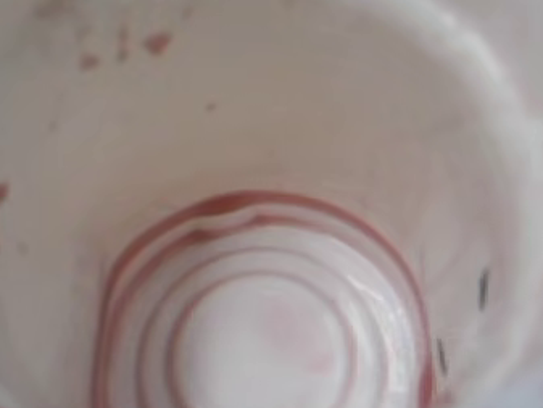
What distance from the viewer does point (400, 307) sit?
0.395 ft

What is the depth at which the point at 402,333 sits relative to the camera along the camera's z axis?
0.390ft

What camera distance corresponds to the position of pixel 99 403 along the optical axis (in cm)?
11.3

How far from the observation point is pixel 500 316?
0.316 feet
